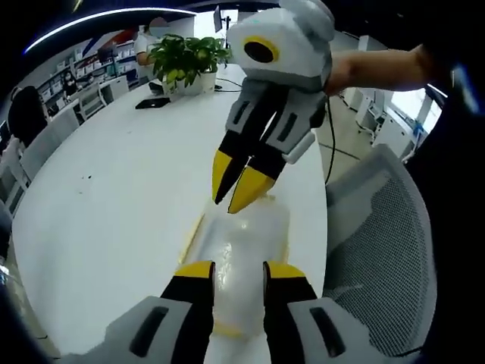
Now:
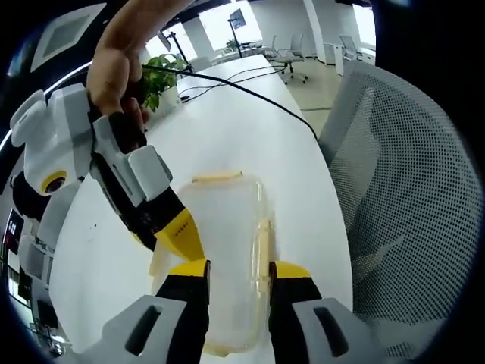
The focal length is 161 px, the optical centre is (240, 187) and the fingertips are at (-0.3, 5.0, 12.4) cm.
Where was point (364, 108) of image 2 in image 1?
[374, 184]
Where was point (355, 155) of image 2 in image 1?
[349, 212]
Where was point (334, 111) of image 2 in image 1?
[351, 173]
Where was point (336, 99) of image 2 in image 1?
[357, 165]
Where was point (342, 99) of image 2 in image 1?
[361, 168]
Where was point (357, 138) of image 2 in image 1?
[356, 200]
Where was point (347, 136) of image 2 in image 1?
[349, 195]
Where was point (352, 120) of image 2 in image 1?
[360, 187]
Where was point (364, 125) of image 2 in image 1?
[367, 194]
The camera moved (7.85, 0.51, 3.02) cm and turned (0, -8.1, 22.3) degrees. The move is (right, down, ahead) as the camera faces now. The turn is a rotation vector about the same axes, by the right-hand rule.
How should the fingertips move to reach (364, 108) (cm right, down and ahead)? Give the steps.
Match in image 1: (374, 184)
Lens distortion: too large to triangulate
Estimated depth ≈ 15.2 cm
Right of the camera ≈ 17.3 cm
Down from the camera ≈ -11.0 cm
Offset = (right, down, depth) − fingertips = (17.3, -11.0, 15.2) − (-0.3, 5.0, 12.4) = (17.6, -16.0, 2.8) cm
Between the fingers? no
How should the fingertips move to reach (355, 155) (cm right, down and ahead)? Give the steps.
Match in image 1: (349, 212)
Lens distortion: too large to triangulate
Estimated depth ≈ 19.9 cm
Right of the camera ≈ 17.8 cm
Down from the camera ≈ -5.0 cm
Offset = (right, down, depth) − fingertips = (17.8, -5.0, 19.9) − (-0.3, 5.0, 12.4) = (18.1, -10.0, 7.5) cm
Between the fingers? no
